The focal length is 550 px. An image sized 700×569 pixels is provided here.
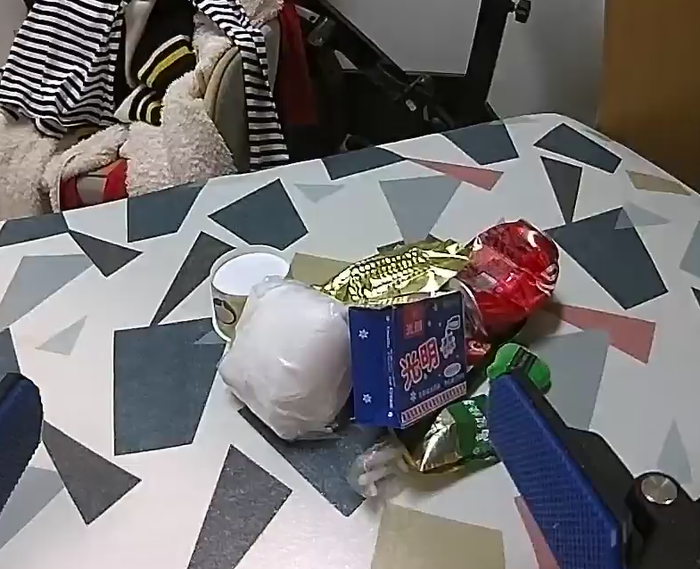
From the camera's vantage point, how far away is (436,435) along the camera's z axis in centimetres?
36.4

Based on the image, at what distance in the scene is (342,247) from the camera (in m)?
0.578

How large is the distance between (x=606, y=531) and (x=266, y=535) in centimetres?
31.1

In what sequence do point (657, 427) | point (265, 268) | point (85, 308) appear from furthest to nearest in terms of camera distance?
point (85, 308) → point (265, 268) → point (657, 427)

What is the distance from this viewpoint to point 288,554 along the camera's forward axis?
12.94 inches

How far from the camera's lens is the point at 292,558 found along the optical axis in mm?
326

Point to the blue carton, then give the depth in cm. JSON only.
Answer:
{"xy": [406, 366], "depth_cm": 34.8}

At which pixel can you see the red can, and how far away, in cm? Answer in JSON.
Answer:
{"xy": [518, 278], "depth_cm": 45.3}

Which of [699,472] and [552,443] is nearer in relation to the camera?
[552,443]

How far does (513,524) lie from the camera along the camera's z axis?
33.4 cm

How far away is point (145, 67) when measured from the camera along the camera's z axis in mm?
826

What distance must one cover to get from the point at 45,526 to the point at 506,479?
33.1 centimetres

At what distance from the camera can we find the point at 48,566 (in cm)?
30.7

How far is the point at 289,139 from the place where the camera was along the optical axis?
1171 mm

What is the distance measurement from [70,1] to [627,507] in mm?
1064

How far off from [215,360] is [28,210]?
2.224ft

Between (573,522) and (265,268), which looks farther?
(265,268)

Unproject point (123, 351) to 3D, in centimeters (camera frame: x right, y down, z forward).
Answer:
(-20.5, 6.6, 47.2)

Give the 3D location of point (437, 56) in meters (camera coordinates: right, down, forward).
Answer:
(0.256, -0.614, 1.408)
